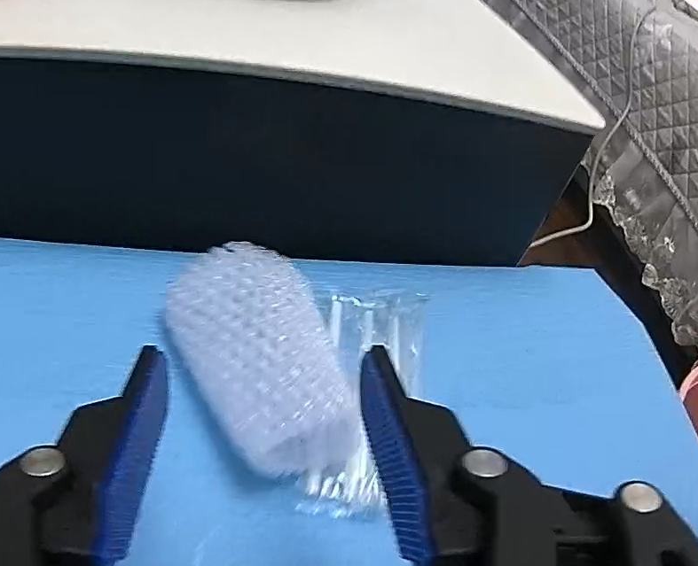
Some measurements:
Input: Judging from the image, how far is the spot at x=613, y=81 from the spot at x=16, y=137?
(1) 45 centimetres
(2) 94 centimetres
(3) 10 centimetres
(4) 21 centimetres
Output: 2
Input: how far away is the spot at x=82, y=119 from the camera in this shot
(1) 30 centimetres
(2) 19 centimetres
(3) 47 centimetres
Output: 2
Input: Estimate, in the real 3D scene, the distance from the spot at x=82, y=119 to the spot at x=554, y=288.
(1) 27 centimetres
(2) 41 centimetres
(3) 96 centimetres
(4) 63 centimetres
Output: 1
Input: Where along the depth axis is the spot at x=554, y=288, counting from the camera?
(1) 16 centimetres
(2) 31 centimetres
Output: 2
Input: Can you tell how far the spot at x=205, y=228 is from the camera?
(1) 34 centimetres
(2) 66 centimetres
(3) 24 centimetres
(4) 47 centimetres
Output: 3
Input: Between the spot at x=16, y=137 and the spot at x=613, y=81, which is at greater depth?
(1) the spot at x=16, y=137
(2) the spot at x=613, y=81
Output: 2
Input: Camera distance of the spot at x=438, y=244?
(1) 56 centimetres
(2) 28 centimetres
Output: 2
